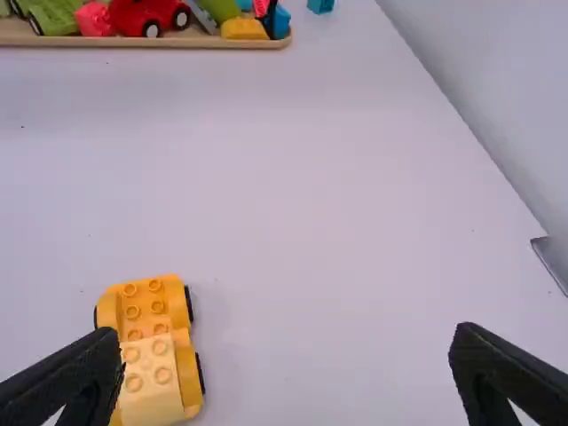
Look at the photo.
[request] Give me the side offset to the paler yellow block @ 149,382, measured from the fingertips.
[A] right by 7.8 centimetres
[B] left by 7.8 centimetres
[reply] [B] left by 7.8 centimetres
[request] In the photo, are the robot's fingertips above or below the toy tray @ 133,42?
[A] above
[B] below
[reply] [B] below
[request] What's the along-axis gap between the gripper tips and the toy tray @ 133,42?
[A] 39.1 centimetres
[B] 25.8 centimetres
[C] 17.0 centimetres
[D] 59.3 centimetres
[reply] [A] 39.1 centimetres
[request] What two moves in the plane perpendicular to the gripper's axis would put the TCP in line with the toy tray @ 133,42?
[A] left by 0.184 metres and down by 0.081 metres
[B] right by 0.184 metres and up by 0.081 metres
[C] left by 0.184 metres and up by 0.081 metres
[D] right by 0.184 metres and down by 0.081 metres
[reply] [C] left by 0.184 metres and up by 0.081 metres
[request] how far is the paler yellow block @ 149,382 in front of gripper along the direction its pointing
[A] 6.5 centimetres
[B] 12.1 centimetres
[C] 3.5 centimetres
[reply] [A] 6.5 centimetres
